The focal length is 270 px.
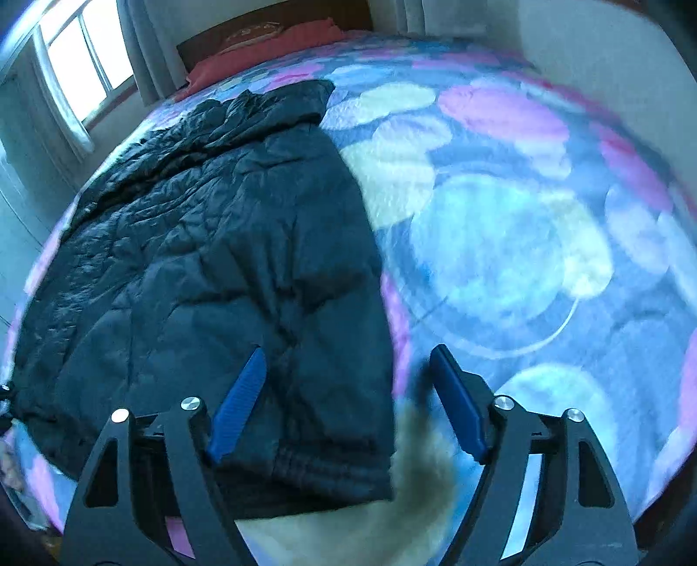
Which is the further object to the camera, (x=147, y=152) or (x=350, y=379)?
(x=147, y=152)

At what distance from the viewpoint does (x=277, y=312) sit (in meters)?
0.14

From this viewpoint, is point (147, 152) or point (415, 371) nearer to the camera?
point (415, 371)

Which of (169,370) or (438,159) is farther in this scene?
(438,159)

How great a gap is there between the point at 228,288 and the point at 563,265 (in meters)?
0.20

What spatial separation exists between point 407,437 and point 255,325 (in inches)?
3.66

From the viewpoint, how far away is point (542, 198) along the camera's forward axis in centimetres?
14.8

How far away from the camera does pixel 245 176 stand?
0.653 feet

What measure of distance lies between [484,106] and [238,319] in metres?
0.32

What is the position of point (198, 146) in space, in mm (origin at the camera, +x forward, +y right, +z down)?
(257, -182, -166)

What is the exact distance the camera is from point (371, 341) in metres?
0.12

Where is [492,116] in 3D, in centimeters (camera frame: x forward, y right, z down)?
(21.4, 15.0, -17.7)

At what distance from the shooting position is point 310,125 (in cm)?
24.0

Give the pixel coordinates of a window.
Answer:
(82, 65)

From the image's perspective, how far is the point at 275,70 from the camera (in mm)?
585

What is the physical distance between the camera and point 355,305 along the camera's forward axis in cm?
13.1

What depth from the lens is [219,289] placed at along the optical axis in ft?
0.48

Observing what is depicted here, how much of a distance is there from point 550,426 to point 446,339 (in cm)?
6.5
